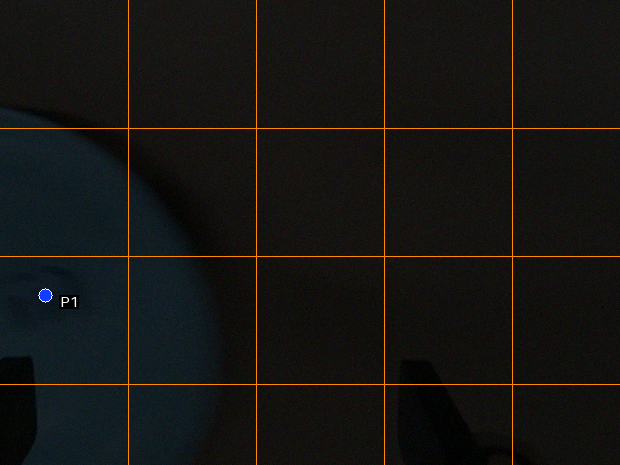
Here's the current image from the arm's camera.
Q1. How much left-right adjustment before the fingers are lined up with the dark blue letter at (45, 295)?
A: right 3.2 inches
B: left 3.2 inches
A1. B: left 3.2 inches

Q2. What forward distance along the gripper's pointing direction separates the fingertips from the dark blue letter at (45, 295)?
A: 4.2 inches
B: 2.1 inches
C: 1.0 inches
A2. A: 4.2 inches

